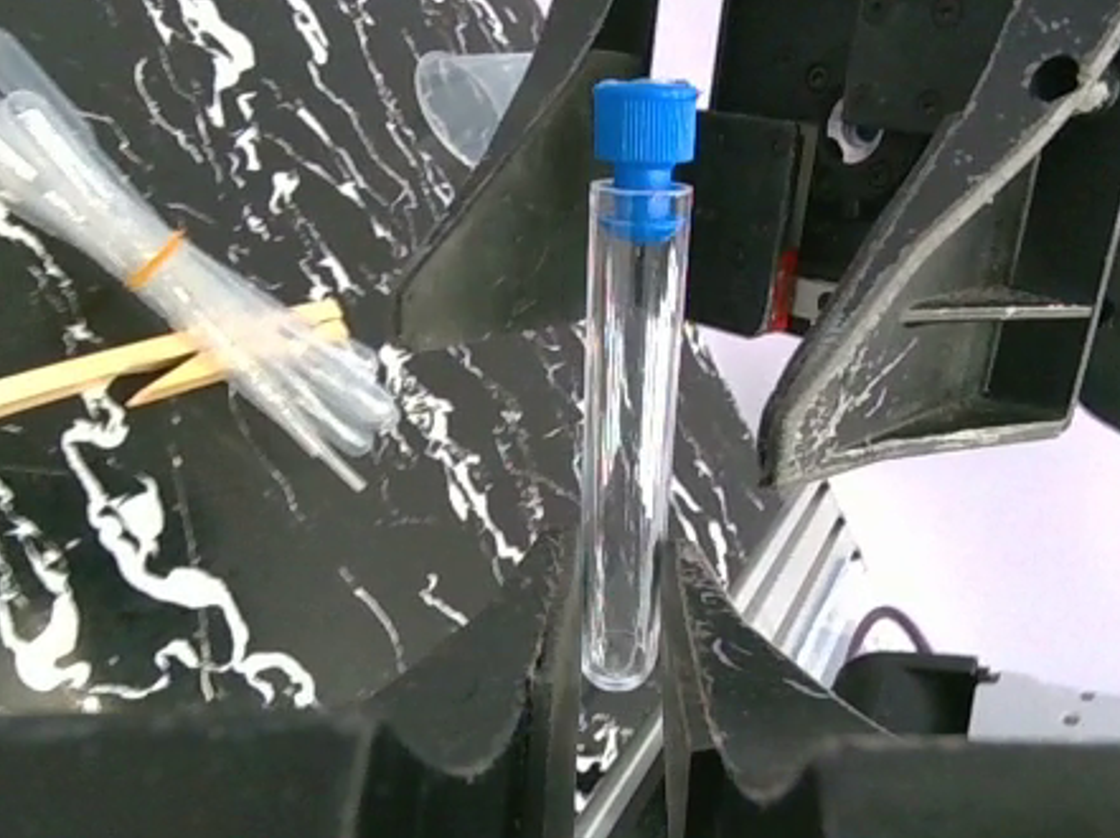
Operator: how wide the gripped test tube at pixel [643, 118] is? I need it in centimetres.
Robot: 1.2 cm
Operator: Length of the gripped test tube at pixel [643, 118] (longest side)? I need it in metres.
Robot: 0.084 m
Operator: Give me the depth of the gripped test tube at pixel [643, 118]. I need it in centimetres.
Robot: 11.7 cm
